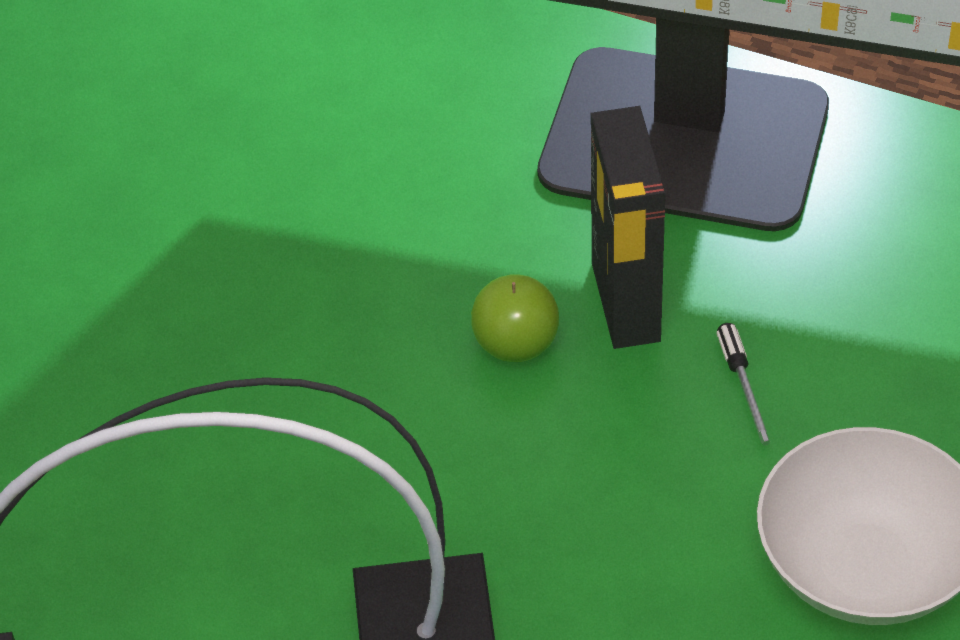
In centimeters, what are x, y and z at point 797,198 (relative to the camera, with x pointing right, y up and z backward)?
(25.6, 9.8, -192.8)

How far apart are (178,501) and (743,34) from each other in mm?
1404

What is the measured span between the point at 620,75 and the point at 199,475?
51.8cm

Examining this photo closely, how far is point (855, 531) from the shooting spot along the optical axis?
172.8 cm

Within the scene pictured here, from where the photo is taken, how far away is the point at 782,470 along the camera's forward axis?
1.708 m

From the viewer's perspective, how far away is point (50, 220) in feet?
6.426

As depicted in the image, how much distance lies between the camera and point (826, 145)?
1.978 meters

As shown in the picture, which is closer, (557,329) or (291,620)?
(291,620)

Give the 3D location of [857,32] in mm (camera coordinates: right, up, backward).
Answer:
(290, 221, -1838)

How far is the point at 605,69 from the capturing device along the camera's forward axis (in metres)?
2.030

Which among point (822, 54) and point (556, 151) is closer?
point (556, 151)

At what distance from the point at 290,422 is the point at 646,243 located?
394 millimetres

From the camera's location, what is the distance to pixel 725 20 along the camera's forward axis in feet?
6.125

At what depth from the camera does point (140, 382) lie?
6.060 ft

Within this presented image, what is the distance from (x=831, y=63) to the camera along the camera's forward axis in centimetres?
293.1

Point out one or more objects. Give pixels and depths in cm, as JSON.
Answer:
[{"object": "bowl", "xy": [865, 524], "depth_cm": 173.2}, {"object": "screwdriver", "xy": [739, 366], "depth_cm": 181.9}]

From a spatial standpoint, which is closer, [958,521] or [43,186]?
[958,521]

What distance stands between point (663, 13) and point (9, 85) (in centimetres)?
58.0
